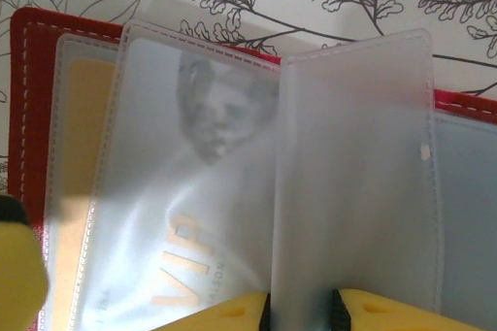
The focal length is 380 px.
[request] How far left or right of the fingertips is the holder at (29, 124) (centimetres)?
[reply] 6.9 centimeters to the left
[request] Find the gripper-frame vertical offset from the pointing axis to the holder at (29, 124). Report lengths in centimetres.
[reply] 4.1 centimeters up
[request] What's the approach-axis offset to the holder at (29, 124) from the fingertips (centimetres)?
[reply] 2.0 centimeters
